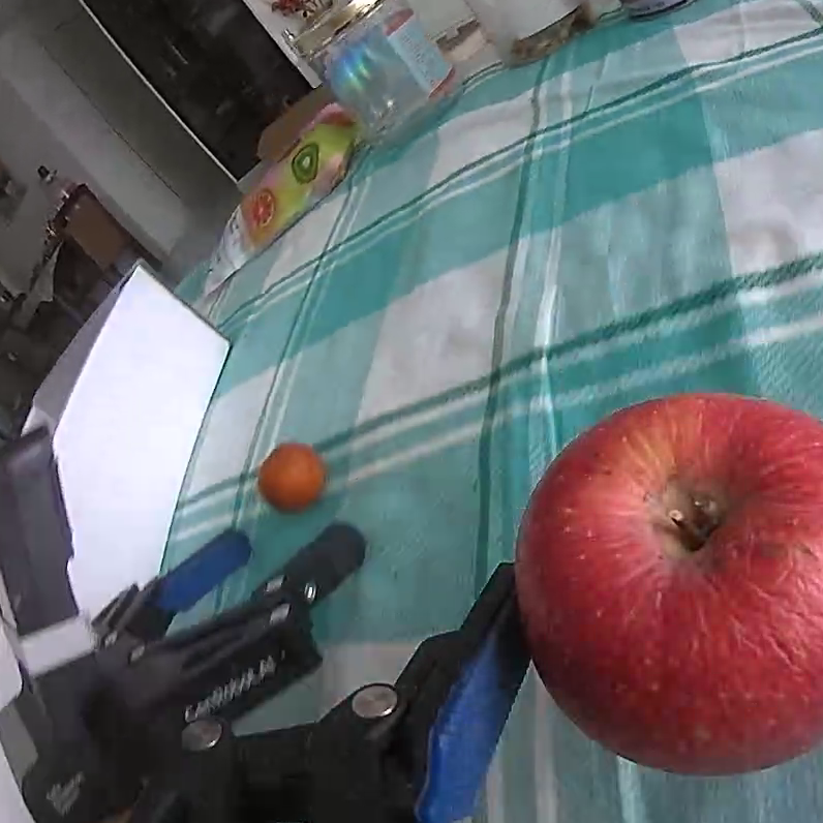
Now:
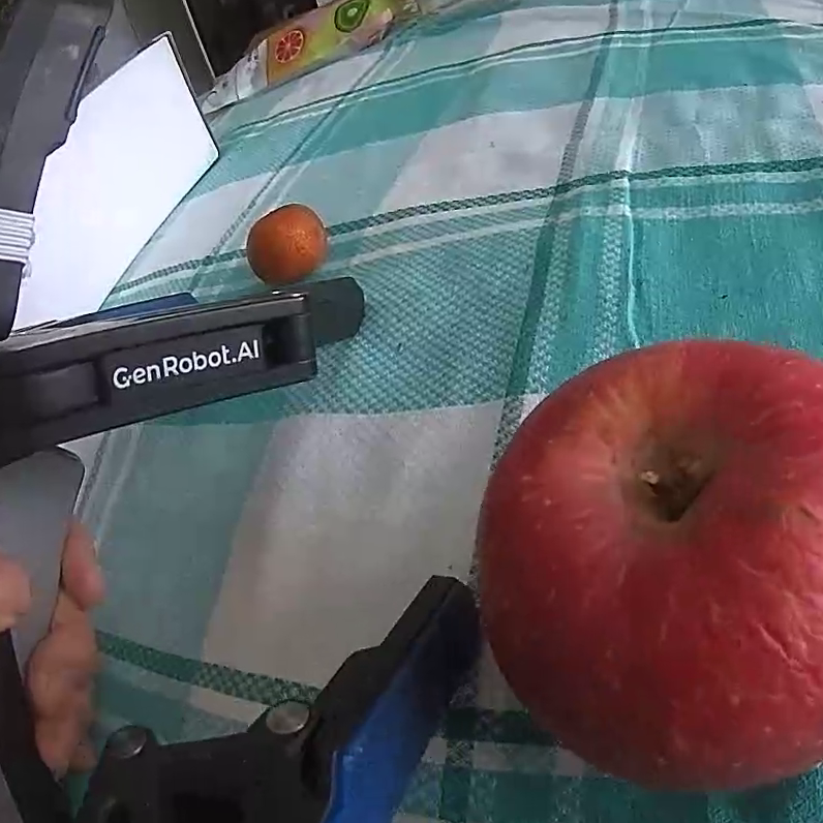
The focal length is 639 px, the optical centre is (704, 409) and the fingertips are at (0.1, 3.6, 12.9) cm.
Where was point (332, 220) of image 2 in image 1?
[324, 436]
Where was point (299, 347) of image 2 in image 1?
[302, 652]
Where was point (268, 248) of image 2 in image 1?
[275, 494]
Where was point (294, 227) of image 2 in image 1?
[291, 471]
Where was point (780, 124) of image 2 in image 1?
[686, 240]
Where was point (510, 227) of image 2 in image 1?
[458, 435]
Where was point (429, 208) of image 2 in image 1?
[395, 414]
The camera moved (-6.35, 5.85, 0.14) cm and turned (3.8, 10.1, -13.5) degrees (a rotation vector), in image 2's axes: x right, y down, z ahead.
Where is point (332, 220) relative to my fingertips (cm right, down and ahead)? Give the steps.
Match in image 1: (324, 436)
Lens distortion: noticeable, but triangulation still works here
Without the rotation = (324, 436) rotated by (-3.8, -10.1, 13.5) degrees = (152, 369)
Shift in x = 152 - 332 = -180 px
Pixels from centre = 152 - 704 = -552 px
Depth = (focal length * move right - pixels from centre * move ahead) / shift = (639 * (-6.35) - (-552) * 0.14) / (-180) = (-4057.65 - (-77.28)) / (-180) = -3980.37 / (-180) = 22.1 cm
Right of the camera ~ -15.3 cm
Down from the camera ~ -7.7 cm
From the fingertips = (right, down, depth) - fingertips = (-15.3, -7.7, 22.1) - (0.1, 3.6, 12.9) = (-15.4, -11.3, 9.2) cm
If I closed now, would that point be between the fingertips? no
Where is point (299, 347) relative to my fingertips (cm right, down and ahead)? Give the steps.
Match in image 1: (302, 652)
Lens distortion: too large to triangulate
Depth ~ 11.6 cm
Right of the camera ~ -8.7 cm
Down from the camera ~ -1.3 cm
From the fingertips = (right, down, depth) - fingertips = (-8.7, -1.3, 11.6) - (0.1, 3.6, 12.9) = (-8.8, -4.9, -1.3) cm
If I closed now, would that point be between the fingertips? no
